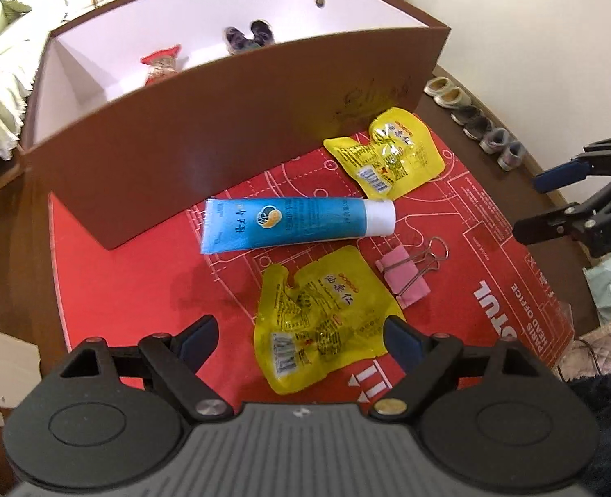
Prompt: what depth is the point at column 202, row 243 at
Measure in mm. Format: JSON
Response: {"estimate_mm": 215}

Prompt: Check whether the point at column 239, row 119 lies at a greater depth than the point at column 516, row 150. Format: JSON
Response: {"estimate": false}

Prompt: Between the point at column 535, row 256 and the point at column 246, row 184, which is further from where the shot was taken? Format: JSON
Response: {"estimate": "point at column 535, row 256"}

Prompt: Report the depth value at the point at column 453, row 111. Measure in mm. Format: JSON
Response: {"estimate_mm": 1398}

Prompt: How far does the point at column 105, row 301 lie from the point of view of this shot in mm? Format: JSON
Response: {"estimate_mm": 192}

